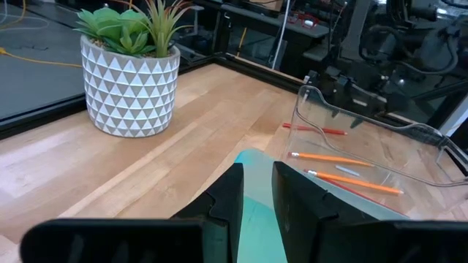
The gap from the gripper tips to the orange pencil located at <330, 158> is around 373 mm.
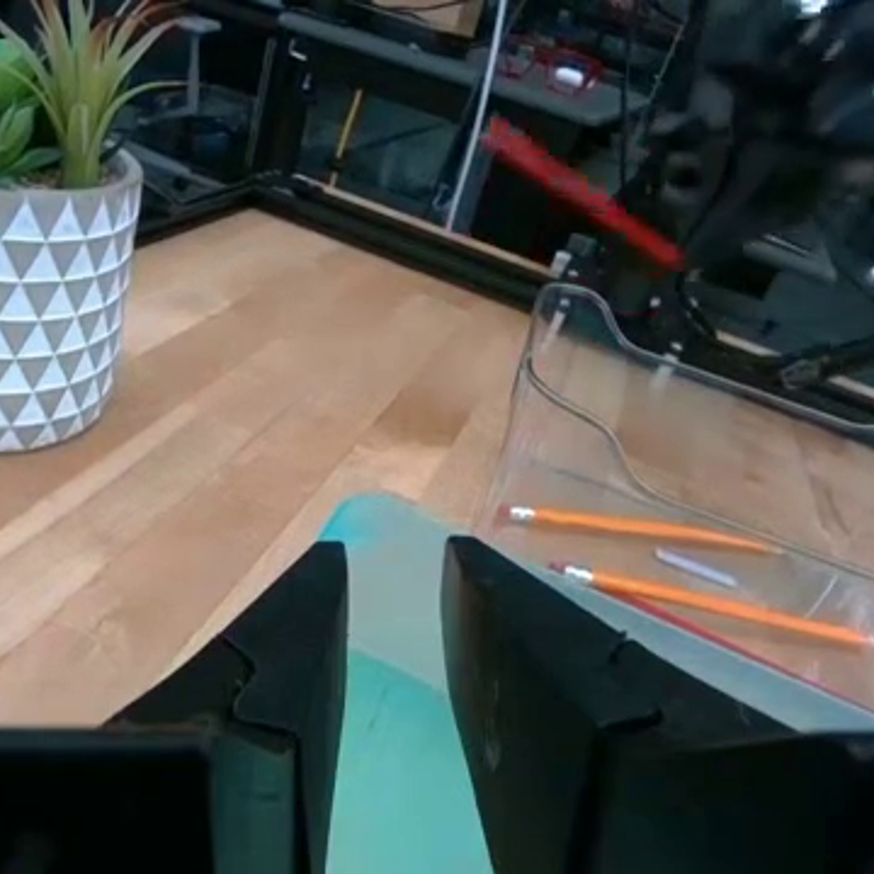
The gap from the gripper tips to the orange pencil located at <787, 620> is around 374 mm.
